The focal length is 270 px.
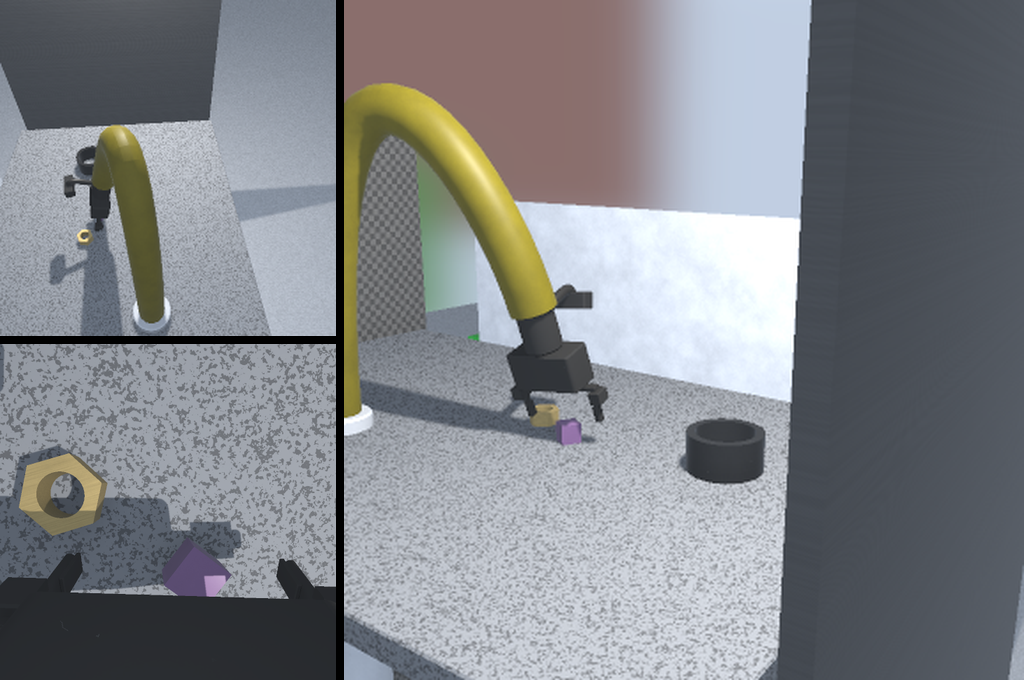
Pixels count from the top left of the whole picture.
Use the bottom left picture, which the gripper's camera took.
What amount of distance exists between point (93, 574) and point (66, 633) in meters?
0.102

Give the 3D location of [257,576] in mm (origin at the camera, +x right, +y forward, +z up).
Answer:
(59, 176, -43)

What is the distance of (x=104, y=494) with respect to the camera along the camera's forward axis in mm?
161

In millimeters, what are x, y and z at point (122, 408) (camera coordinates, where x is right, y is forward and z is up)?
(-27, 159, 61)

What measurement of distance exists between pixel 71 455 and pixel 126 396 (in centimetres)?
5.0

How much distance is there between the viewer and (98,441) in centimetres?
16.0

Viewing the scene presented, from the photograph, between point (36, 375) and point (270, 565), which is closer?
point (36, 375)

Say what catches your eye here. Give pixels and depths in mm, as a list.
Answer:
- nut (41, 495): 148 mm
- block (194, 572): 145 mm

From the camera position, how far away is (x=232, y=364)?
6.33 inches

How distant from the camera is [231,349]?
160 millimetres

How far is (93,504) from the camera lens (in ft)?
0.471

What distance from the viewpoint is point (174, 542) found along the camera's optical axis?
0.170 m

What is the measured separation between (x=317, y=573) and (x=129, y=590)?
0.126 metres

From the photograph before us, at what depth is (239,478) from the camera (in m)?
0.168

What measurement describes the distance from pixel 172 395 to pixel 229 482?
0.063 m

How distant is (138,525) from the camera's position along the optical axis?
167 millimetres
